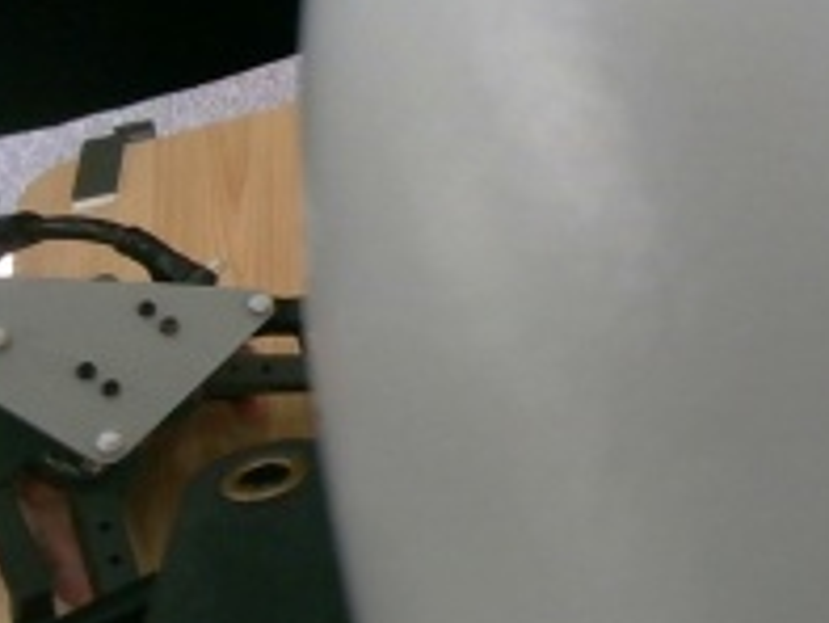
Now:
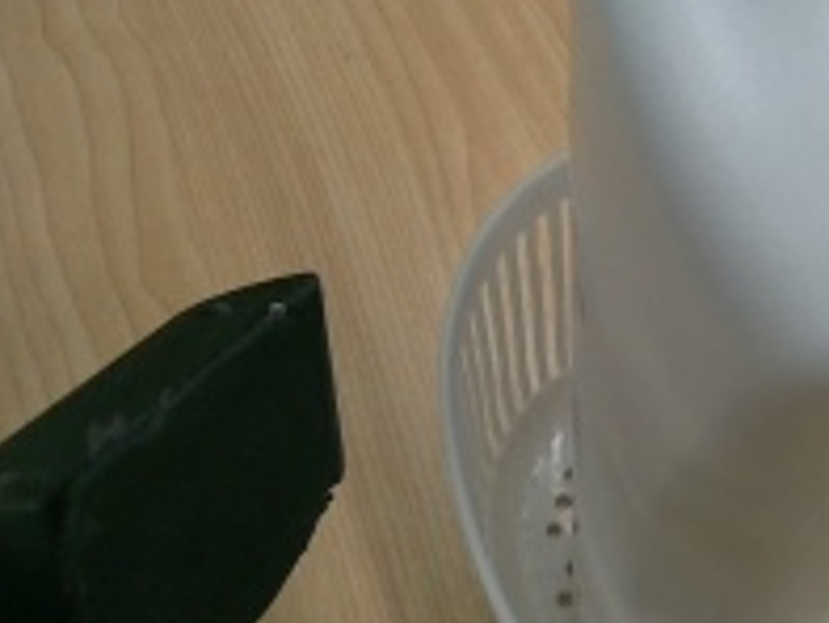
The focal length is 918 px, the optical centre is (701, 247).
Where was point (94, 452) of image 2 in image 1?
on the gripper
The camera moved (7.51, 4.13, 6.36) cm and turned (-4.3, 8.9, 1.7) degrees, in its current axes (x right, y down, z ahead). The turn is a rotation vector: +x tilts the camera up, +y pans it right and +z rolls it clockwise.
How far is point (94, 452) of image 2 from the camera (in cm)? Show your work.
In image 1: it moves with the camera, so can't triangulate
Depth by eye ≈ 5.7 cm
